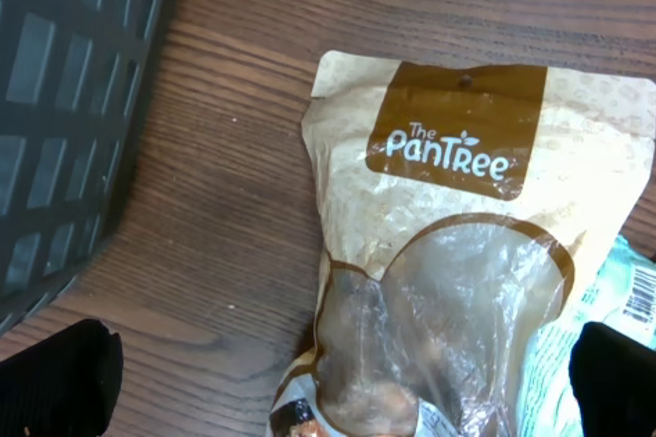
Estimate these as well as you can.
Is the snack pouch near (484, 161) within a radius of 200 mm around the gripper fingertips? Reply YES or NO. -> YES.
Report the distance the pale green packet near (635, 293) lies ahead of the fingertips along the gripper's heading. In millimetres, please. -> The forward distance from the fingertips along the gripper's pointing direction to the pale green packet near (635, 293) is 101 mm.
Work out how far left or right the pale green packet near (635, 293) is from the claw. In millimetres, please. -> To be in line with the pale green packet near (635, 293), the fingertips should slide 148 mm right.
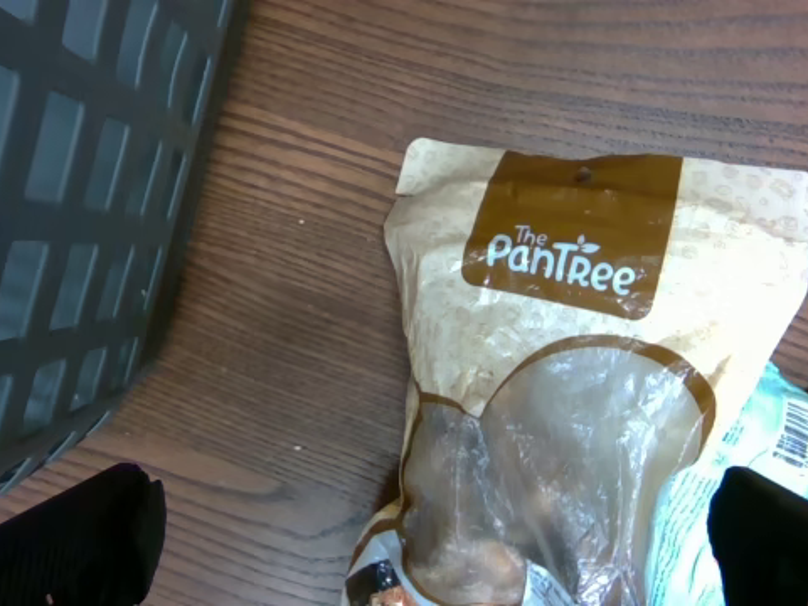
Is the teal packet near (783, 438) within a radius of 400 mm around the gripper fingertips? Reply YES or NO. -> YES.
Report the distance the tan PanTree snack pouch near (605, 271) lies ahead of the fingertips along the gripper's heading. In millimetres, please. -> The forward distance from the fingertips along the gripper's pointing direction to the tan PanTree snack pouch near (605, 271) is 109 mm.
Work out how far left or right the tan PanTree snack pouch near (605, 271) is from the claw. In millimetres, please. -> To be in line with the tan PanTree snack pouch near (605, 271), the fingertips should slide 67 mm right.
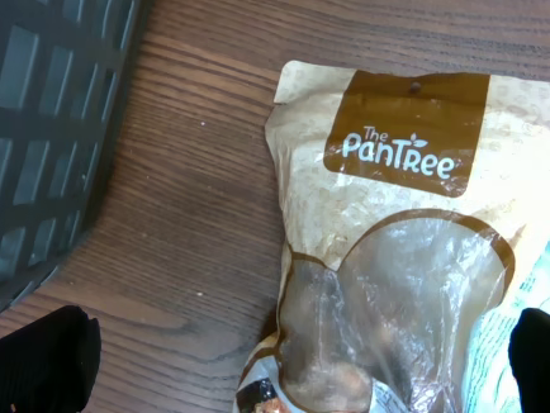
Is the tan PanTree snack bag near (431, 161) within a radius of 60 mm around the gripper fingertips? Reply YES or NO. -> NO.
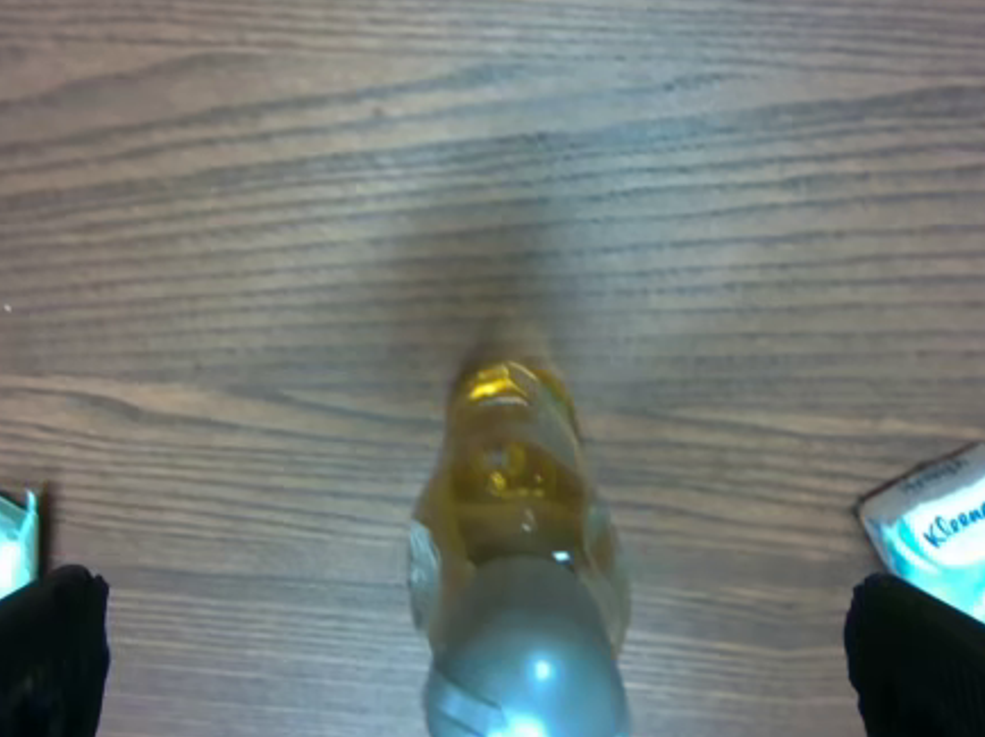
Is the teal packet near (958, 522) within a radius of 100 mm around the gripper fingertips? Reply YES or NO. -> NO.
